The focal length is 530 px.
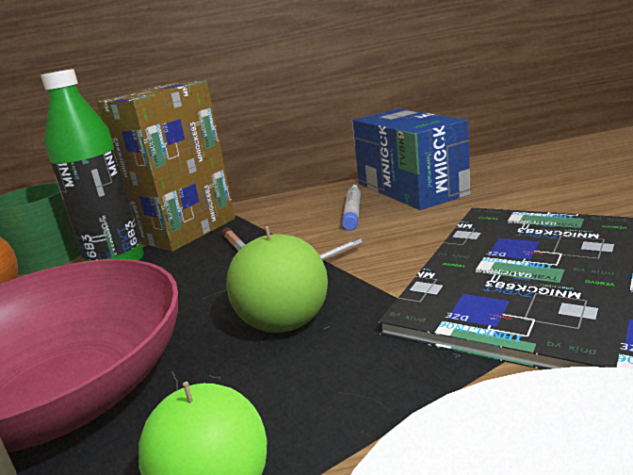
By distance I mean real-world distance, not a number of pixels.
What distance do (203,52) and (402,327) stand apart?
604 mm

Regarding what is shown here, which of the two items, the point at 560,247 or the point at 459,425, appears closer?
the point at 459,425

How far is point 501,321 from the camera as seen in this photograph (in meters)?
0.349

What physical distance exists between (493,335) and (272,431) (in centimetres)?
14.6

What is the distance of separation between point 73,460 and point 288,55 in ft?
2.223

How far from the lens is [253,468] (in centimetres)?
23.7

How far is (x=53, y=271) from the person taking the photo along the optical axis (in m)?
0.418

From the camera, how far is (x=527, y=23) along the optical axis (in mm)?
874

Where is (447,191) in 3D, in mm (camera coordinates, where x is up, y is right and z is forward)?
(49, 139, 579)

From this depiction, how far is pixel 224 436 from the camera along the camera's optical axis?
23.0 centimetres

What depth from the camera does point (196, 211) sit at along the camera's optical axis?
22.66 inches

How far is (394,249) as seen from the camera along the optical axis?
1.617 ft

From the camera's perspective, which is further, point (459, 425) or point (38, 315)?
point (38, 315)

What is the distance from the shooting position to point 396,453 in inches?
10.02

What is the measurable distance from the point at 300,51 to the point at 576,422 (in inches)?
27.23

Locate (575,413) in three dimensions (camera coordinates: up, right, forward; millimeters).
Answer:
(-85, 125, 270)
